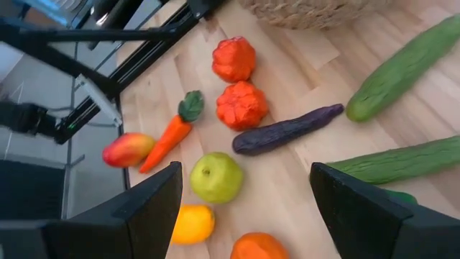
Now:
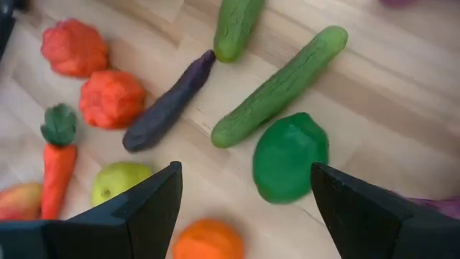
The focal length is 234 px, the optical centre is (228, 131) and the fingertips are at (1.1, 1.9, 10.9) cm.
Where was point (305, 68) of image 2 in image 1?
[430, 158]
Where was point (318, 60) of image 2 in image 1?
[448, 157]
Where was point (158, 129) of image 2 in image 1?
[266, 144]
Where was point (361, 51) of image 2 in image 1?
out of view
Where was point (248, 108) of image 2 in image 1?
[356, 166]
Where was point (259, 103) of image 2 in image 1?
[369, 166]
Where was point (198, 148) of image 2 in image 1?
[289, 176]
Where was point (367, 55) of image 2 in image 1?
out of view
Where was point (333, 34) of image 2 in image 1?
out of view
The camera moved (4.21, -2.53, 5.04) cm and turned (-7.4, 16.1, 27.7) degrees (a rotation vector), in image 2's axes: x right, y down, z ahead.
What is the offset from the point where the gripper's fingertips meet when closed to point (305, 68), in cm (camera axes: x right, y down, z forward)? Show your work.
In image 1: (430, 158)
Lens distortion: small, but there's too little parallax to triangulate reliably
Depth by eye: about 22.4 cm
Right of the camera = (x - centre x) * depth / focal length = (305 - 228) * 22.4 / 234 = 7.4 cm
Down from the camera = (y - centre y) * depth / focal length = (68 - 131) * 22.4 / 234 = -6.0 cm
Offset = (right, down, depth) - fingertips = (7.4, -6.0, 22.4) - (1.1, 1.9, 10.9) = (6.3, -7.9, 11.5) cm
Between the fingers? no
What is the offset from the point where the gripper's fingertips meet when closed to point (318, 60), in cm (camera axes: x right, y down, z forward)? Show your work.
In image 1: (448, 157)
Lens distortion: small, but there's too little parallax to triangulate reliably
Depth by eye: about 22.0 cm
Right of the camera = (x - centre x) * depth / focal length = (318 - 228) * 22.0 / 234 = 8.5 cm
Down from the camera = (y - centre y) * depth / focal length = (60 - 131) * 22.0 / 234 = -6.7 cm
Offset = (right, down, depth) - fingertips = (8.5, -6.7, 22.0) - (1.1, 1.9, 10.9) = (7.4, -8.6, 11.1) cm
Between the fingers? no
